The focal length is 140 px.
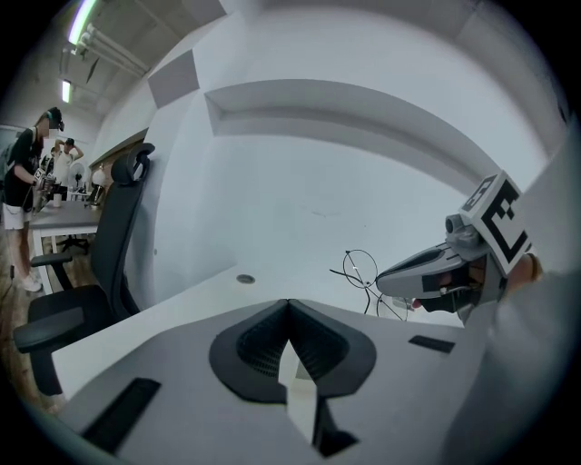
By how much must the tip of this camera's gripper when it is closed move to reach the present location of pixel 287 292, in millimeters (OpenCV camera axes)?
(-14, 144, 316)

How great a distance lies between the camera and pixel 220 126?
0.522m

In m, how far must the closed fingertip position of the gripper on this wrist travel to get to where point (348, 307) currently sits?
0.399

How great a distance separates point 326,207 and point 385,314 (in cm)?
42.6

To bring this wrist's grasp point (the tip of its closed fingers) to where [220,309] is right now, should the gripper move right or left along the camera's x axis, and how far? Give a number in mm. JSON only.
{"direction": "left", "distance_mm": 168}

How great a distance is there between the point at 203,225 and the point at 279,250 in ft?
1.221

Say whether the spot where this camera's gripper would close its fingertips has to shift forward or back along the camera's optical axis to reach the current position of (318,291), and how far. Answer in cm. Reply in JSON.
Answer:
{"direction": "forward", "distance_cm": 35.9}

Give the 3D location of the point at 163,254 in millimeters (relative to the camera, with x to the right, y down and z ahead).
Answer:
(-524, 92, 450)

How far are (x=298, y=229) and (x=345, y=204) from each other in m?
0.190

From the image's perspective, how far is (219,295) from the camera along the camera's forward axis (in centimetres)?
32.4

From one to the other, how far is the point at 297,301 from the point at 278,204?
43.4 centimetres

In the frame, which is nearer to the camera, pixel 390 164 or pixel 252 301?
pixel 252 301

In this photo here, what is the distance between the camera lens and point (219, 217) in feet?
1.807

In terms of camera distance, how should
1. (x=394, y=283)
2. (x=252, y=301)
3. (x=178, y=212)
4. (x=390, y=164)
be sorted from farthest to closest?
(x=178, y=212) > (x=390, y=164) > (x=252, y=301) > (x=394, y=283)

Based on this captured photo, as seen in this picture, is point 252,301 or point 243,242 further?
point 243,242

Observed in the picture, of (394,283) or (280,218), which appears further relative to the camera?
(280,218)

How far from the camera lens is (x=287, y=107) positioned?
1.501ft

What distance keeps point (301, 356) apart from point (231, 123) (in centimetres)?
79.2

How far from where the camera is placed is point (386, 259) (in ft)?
1.453

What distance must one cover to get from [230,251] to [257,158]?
39.9cm

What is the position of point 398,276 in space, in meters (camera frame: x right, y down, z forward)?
(0.117, 0.047, 0.121)

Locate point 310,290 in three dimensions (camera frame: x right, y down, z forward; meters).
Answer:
(0.075, 0.209, 0.474)

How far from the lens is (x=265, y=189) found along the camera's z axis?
0.505 meters

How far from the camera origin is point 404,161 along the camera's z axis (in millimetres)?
400

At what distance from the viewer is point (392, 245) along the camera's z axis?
0.435 meters

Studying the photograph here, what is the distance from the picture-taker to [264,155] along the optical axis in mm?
497

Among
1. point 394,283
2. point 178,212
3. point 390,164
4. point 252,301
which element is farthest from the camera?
point 178,212
